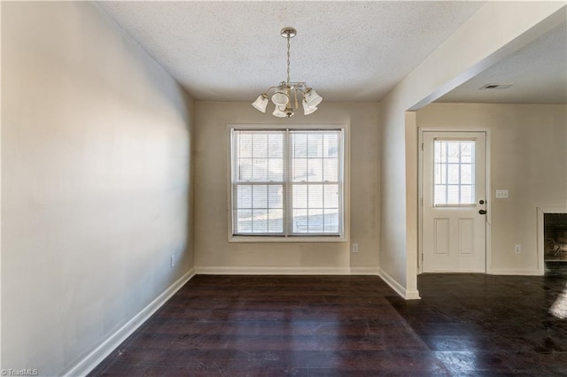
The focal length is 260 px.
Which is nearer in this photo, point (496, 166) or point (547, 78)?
point (547, 78)

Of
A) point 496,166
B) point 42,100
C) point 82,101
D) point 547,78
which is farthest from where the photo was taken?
point 496,166

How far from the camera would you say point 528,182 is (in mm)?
3832

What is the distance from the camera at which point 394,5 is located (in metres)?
1.80

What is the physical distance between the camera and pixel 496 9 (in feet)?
5.51

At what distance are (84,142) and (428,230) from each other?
4.11 m

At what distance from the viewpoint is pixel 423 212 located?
3844mm

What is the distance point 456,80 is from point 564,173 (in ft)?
10.4

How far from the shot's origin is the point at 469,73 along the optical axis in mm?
2016

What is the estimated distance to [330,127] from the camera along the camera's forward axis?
12.8 feet

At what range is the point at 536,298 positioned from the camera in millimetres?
2980

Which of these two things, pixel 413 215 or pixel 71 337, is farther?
pixel 413 215

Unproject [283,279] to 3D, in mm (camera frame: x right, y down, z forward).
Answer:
(-6, 1257, 3658)

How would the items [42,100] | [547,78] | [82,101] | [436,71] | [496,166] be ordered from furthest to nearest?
[496,166] → [547,78] → [436,71] → [82,101] → [42,100]

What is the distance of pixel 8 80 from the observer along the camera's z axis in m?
1.26

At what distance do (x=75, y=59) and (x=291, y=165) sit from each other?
271 cm

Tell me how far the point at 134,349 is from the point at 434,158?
4.17 metres

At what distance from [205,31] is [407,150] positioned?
238 cm

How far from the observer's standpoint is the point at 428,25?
79.7 inches

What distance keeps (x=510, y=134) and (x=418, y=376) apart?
3.78 meters

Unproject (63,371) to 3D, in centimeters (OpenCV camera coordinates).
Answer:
(-133, 110, 159)

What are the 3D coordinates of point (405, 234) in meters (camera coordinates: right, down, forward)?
(1.40, 0.52, 3.04)
